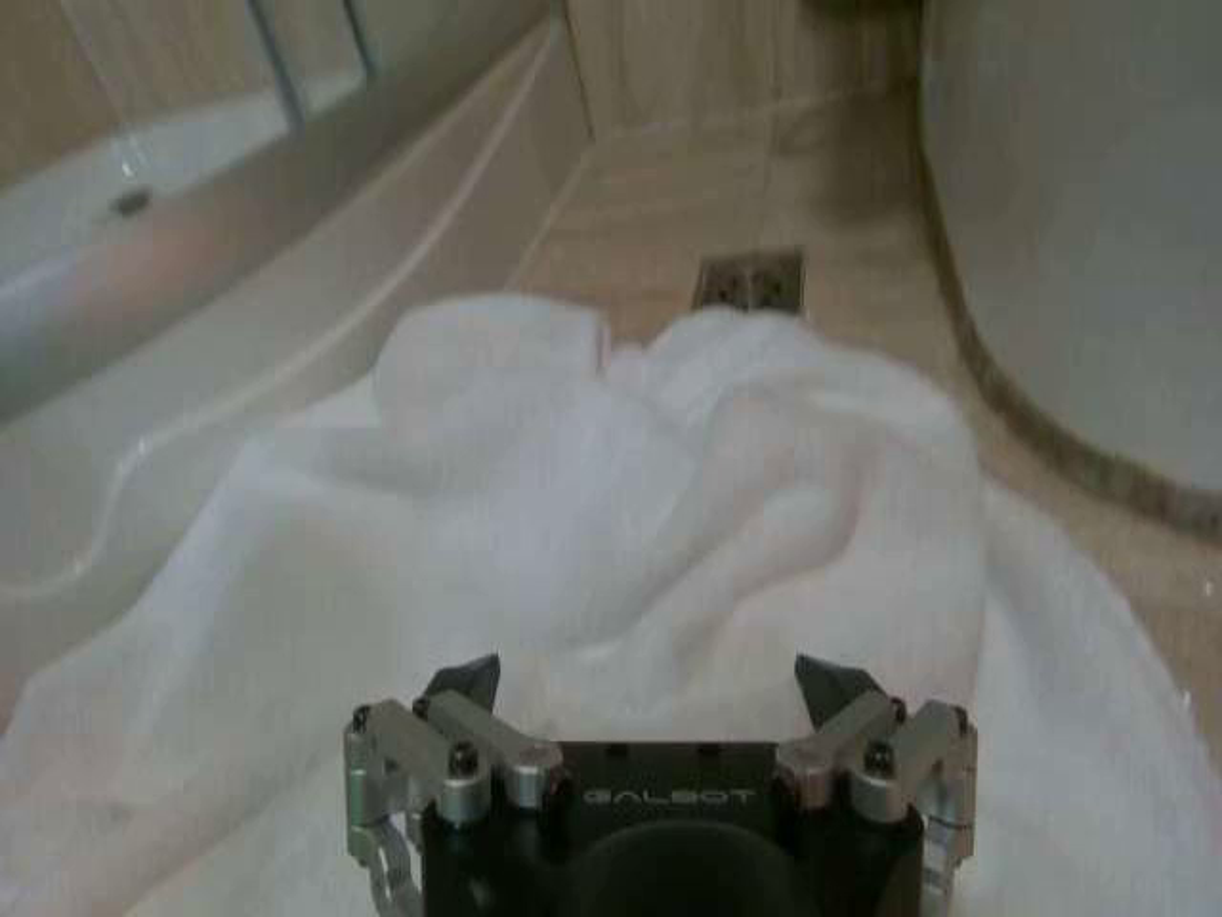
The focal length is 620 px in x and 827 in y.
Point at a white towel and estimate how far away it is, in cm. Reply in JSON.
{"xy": [718, 501], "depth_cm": 29.6}
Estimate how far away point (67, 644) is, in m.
0.44
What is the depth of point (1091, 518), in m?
0.35
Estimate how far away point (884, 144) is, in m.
0.69
